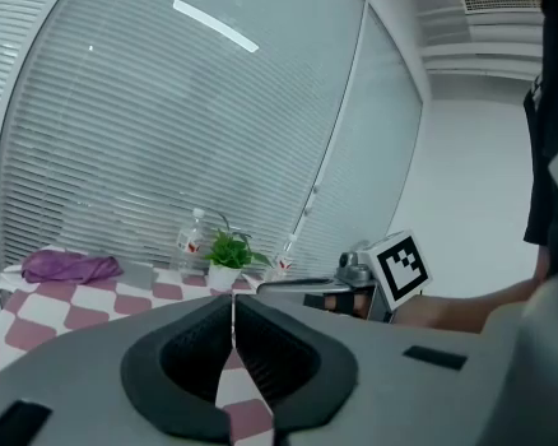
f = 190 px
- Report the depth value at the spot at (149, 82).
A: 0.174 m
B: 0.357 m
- B
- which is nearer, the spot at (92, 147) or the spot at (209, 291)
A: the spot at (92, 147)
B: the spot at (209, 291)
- A
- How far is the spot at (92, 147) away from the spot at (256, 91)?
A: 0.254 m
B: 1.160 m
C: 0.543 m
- C
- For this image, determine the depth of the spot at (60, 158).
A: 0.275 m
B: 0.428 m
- A
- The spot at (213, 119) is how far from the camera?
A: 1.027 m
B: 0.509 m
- B
